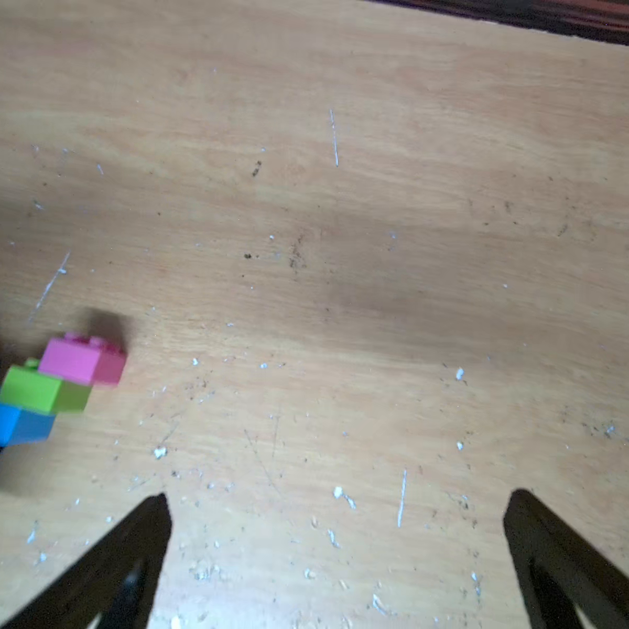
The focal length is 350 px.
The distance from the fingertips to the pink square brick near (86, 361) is 0.176m.
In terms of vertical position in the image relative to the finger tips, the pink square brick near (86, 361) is further up.
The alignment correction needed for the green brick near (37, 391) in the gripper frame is 0.160m left and 0.035m down.
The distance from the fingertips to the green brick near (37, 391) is 0.187m.
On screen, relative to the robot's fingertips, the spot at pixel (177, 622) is lower.
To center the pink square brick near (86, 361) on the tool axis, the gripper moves 0.139m left and 0.026m down.
